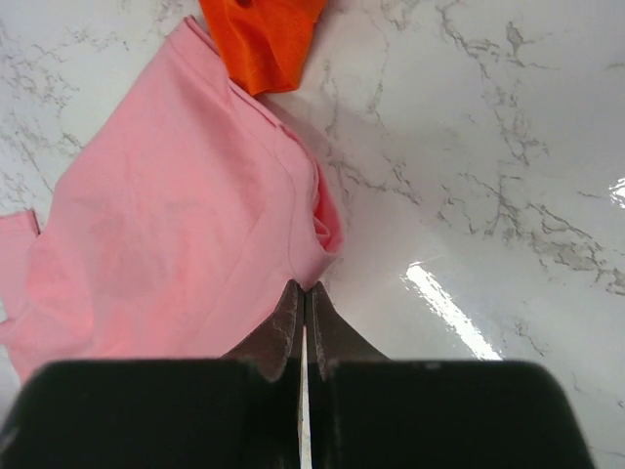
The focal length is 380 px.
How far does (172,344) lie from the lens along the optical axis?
1.083 feet

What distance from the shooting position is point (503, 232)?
17.5cm

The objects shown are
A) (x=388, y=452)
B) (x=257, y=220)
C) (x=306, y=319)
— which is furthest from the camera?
(x=257, y=220)

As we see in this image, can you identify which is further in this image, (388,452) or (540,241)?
(540,241)

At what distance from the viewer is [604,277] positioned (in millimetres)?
157

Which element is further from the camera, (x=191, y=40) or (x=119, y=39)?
(x=119, y=39)

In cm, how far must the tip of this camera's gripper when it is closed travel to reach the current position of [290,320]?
4.8

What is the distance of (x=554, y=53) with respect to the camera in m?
0.15

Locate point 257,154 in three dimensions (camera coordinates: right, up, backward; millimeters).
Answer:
(-34, 52, -245)

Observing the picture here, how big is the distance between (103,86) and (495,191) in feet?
1.07

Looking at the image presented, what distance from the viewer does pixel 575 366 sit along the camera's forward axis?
168mm

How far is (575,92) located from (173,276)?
0.948ft

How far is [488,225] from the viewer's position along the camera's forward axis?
0.18 metres

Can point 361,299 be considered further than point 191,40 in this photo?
No

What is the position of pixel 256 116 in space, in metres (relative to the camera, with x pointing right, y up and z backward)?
(-0.033, 0.073, -0.234)

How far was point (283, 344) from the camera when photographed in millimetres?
85

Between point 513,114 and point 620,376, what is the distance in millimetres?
120

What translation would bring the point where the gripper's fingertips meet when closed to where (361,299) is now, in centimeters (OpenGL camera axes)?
(3.2, -1.6, -7.3)

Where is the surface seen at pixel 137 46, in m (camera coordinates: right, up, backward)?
(-0.135, 0.147, -0.295)

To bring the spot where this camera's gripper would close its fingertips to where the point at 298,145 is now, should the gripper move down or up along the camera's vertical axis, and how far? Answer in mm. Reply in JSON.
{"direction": "up", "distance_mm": 70}

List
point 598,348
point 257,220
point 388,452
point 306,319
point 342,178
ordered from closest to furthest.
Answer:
point 388,452 → point 306,319 → point 598,348 → point 342,178 → point 257,220

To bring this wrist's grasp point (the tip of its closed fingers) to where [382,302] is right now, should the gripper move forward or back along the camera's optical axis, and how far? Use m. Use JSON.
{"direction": "forward", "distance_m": 0.066}

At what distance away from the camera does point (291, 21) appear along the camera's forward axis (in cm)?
19.4

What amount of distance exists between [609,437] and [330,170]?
181 millimetres

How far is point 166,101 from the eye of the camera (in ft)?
0.92

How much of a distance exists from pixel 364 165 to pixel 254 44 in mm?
92

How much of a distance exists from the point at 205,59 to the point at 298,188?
0.12 metres
